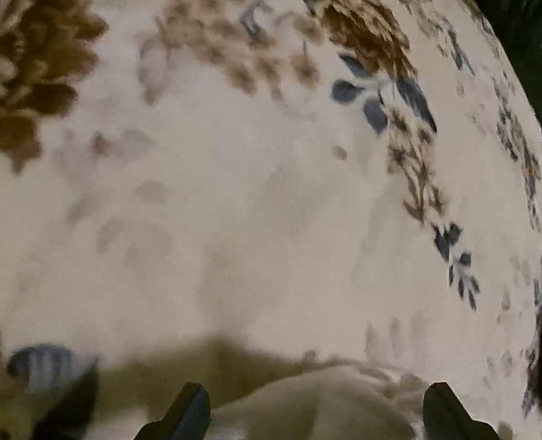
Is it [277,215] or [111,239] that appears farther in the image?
[277,215]

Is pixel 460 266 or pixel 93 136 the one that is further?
pixel 460 266

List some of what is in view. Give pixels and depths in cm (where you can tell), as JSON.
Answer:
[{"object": "dark green cushion", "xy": [532, 15]}, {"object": "floral bedspread", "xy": [225, 200], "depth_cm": 16.8}]

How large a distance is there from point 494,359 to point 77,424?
332 millimetres

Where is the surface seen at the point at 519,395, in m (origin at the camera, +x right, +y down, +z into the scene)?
(0.271, 0.181, 0.279)

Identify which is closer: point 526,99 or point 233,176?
point 233,176

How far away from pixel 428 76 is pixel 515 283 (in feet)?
0.823

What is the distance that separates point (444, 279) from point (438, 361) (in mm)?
64

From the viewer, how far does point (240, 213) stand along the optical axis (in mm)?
170

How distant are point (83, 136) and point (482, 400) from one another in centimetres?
34.2

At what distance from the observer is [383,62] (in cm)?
28.7

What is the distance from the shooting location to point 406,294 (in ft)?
0.713

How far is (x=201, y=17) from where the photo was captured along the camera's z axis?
0.631 feet

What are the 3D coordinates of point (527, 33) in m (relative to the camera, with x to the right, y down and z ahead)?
(0.583, -0.500, 0.604)

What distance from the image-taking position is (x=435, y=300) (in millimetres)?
233

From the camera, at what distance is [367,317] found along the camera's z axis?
7.62 inches

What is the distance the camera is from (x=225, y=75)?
18.9 cm

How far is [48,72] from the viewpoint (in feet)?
0.448
